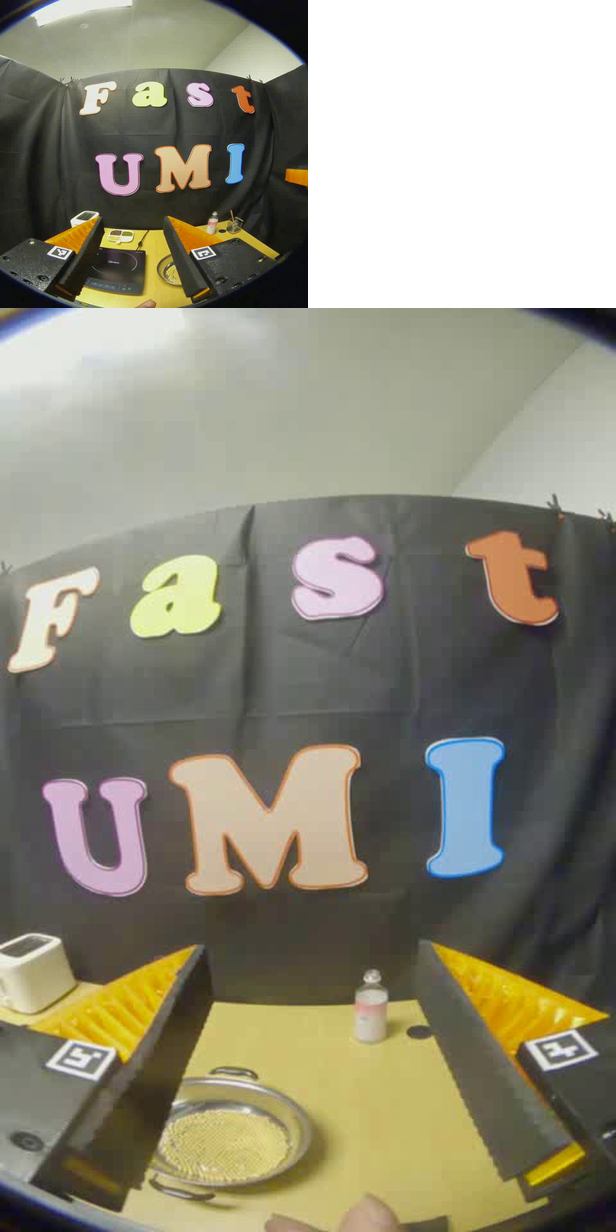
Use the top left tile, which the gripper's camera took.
1. Where along the depth axis is the point at x=199, y=158, counting from the camera? Answer in a sentence.
The distance from the camera to the point at x=199, y=158 is 823 millimeters.
2. I'd like the distance from the camera to the stick near x=232, y=214. Answer in a sentence.
The camera depth at the stick near x=232, y=214 is 728 millimeters.
3. How far back from the lens is the small bottle near x=212, y=223? Answer in a sentence.
The small bottle near x=212, y=223 has a depth from the camera of 673 millimeters.
4. Can you estimate how far the stick near x=232, y=214 is from the white appliance near x=84, y=217? Answer in a sentence.
Measured in 3D, the distance from the white appliance near x=84, y=217 to the stick near x=232, y=214 is 953 millimeters.
